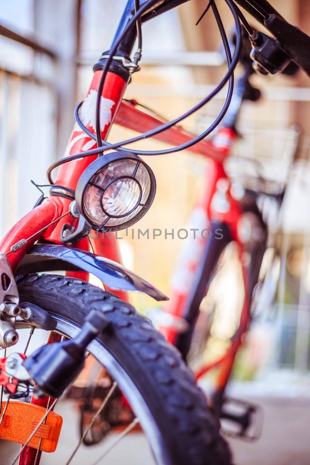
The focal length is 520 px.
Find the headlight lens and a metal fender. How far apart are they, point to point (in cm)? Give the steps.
Headlight lens: pixel (115, 191), depth ≈ 45.5 cm
Metal fender: pixel (87, 264), depth ≈ 45.3 cm
Difference across the image ≈ 6.9 cm
Depth difference = 45.5 - 45.3 = 0.2 cm
Total distance = √(difference across the image² + depth difference²) = √(6.9² + 0.2²) = 6.9 cm
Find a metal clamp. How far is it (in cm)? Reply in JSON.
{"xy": [124, 62], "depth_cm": 51.0}
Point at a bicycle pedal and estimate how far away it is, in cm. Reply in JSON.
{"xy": [241, 419], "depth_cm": 88.6}
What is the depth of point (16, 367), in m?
0.46
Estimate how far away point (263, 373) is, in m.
1.31
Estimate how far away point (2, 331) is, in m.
0.46
